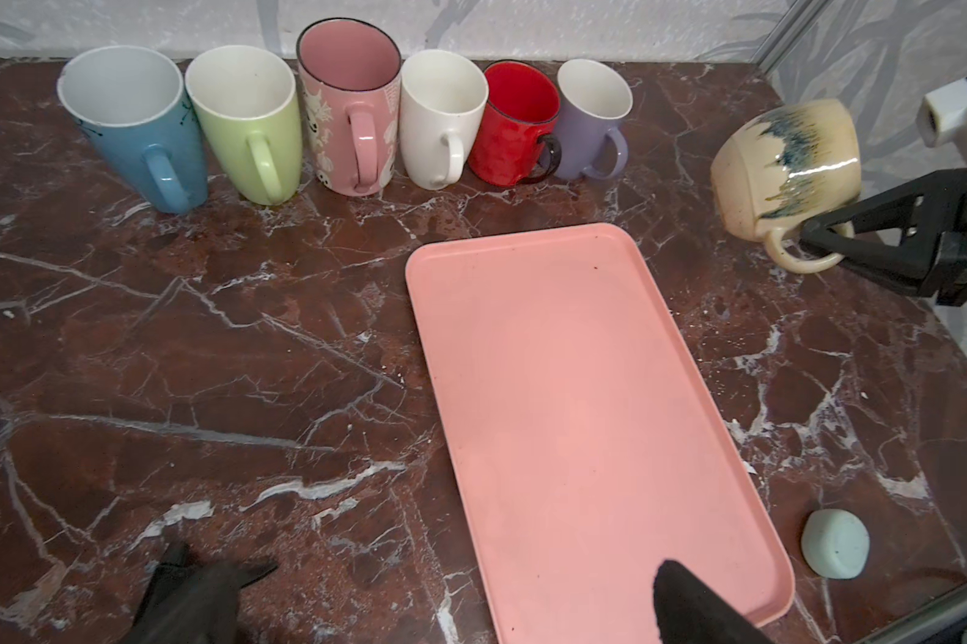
If the gripper were lined up over the red mug seen at 523,131 but meant to reach the blue mug seen at 120,87, which way should it shift in the image, right or left?
(a) left (b) right
a
In this photo, which way should my eyes move to go from the handle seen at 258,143 to the red mug seen at 523,131, left or right?
(a) right (b) left
a
Going by the picture, should the handle be shifted left or right to make it more off-centre?
(a) left (b) right
a
